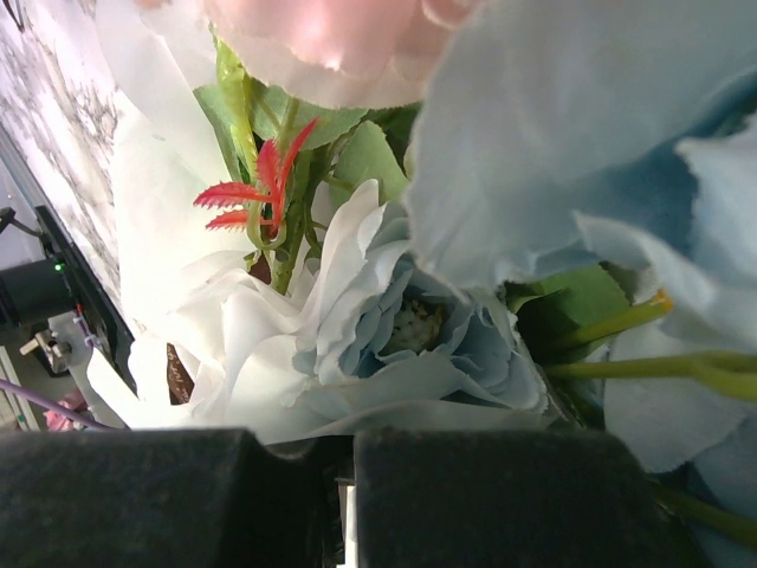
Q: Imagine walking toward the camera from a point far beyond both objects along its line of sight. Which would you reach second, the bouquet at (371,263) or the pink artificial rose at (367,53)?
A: the pink artificial rose
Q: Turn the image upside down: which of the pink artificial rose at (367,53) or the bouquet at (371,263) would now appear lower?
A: the pink artificial rose
